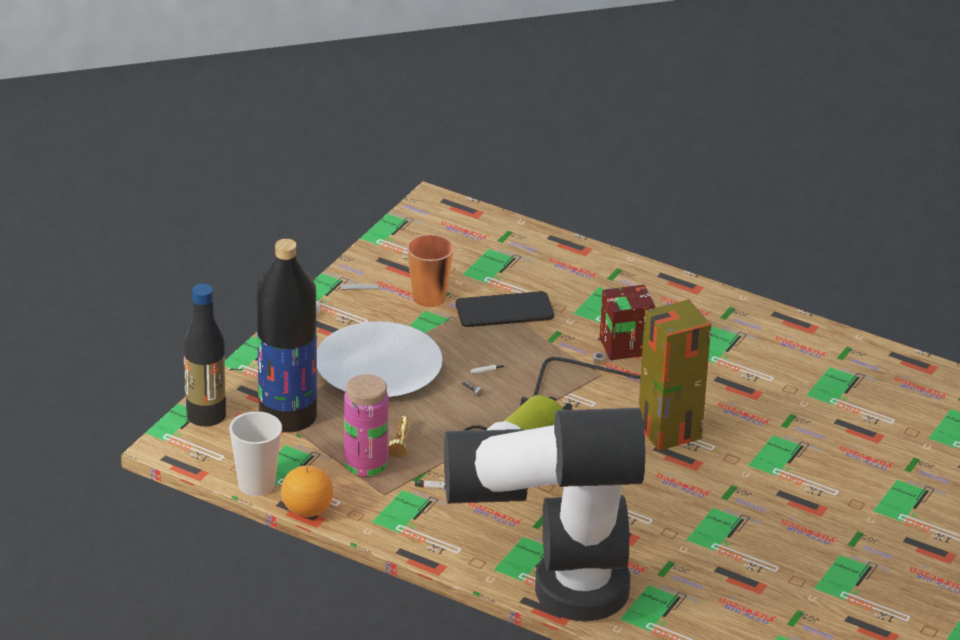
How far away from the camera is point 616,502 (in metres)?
4.27

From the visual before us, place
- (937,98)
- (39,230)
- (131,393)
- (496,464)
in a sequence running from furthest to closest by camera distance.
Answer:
(937,98)
(39,230)
(131,393)
(496,464)

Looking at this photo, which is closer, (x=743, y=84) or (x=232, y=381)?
(x=232, y=381)

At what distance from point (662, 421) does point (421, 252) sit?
55.0 centimetres

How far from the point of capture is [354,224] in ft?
22.40

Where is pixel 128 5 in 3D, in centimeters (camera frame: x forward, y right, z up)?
(725.7, -81.0, 72.5)

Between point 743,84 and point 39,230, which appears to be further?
point 743,84

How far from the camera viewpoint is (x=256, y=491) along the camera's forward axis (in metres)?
4.59

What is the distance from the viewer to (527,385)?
4.83m

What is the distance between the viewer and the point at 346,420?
15.060 feet

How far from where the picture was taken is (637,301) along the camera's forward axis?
4.86 meters

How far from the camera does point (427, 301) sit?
16.359 feet

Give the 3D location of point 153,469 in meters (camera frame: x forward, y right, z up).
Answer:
(4.651, -0.482, -0.221)

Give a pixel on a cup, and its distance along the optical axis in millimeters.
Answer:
[256, 451], 4537 millimeters

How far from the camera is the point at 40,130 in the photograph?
7.10 meters

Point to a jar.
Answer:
(366, 425)

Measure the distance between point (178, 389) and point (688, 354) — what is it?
6.361 feet

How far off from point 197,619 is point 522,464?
1628mm

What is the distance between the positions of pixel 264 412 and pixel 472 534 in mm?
398
